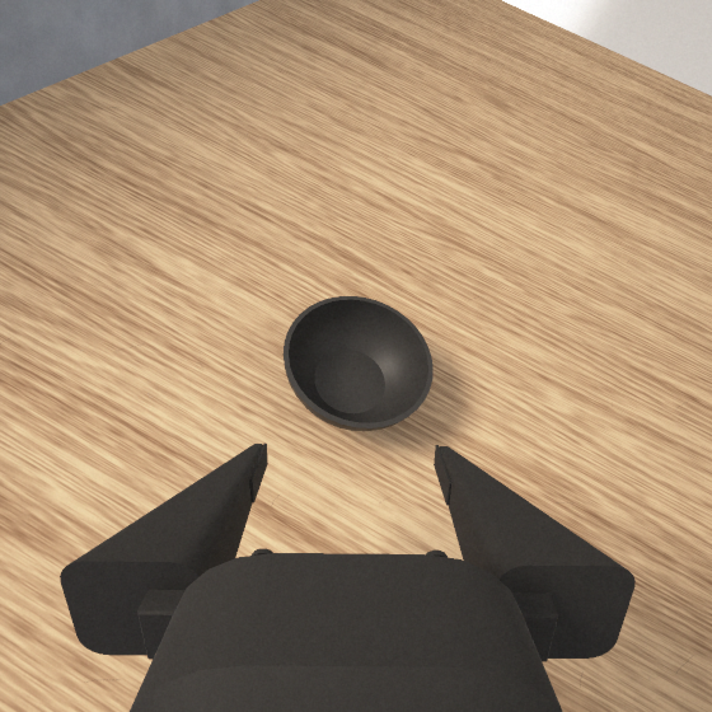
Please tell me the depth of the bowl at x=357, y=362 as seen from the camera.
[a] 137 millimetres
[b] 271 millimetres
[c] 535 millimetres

[b]

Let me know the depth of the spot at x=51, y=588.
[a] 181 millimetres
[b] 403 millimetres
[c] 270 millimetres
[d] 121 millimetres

[a]

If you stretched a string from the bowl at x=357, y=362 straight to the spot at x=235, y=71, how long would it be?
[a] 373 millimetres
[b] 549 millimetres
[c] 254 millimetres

[a]

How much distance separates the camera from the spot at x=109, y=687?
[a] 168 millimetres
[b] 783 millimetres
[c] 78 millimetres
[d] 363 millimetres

[a]

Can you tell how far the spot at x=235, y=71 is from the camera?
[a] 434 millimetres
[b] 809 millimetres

[a]

